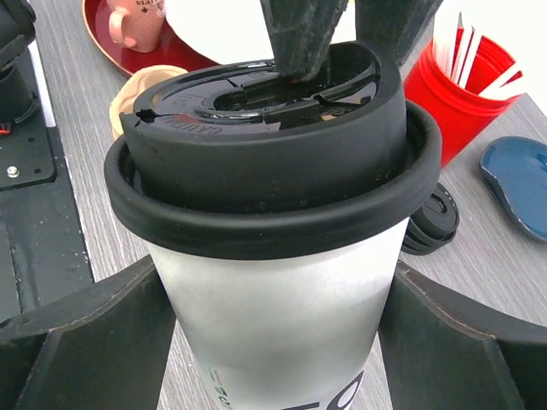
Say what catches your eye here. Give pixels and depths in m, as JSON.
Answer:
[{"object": "blue dish", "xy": [544, 189], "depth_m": 0.511}]

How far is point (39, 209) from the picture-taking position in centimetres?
37.5

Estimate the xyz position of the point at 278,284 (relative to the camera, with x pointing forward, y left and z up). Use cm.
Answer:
(8.2, -0.1, -1.7)

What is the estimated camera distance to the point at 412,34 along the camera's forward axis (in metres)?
0.11

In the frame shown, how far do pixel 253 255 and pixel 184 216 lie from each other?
0.049 ft

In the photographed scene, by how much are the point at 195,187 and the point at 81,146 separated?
39.7 cm

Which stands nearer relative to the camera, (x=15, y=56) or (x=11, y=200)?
(x=15, y=56)

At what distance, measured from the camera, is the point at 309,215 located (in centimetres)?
7.1

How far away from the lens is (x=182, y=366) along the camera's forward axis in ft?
1.10

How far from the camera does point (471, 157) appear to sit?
1.746 feet

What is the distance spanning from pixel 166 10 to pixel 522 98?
0.57 metres

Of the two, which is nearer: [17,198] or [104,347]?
[104,347]

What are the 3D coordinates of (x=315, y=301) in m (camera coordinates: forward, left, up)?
(0.088, -0.010, -0.022)

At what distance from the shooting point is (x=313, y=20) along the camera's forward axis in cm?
9.3

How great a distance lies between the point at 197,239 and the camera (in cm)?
7.3

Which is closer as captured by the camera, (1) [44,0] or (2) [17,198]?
(2) [17,198]

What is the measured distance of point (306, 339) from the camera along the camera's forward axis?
0.10 metres

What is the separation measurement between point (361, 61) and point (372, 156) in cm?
3.7
